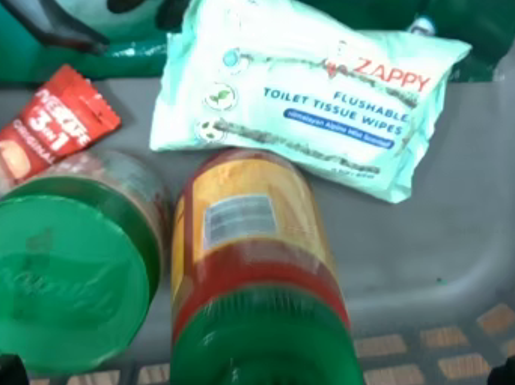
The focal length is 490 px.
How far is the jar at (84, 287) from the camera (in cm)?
16.4
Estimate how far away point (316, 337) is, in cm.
10.3
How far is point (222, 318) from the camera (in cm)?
10.6
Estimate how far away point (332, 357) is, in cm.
10.3
